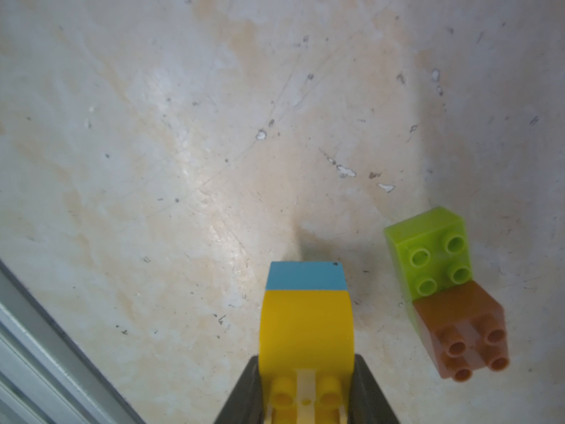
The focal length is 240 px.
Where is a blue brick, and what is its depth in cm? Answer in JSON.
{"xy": [306, 277], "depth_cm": 9.7}
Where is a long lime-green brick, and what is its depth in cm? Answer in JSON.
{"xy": [432, 250], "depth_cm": 11.2}
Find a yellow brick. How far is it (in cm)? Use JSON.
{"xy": [306, 323], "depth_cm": 8.3}
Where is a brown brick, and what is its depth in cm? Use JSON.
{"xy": [461, 330], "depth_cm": 10.6}
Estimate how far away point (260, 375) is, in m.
0.08
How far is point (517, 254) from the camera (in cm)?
13.4
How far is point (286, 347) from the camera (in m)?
0.08
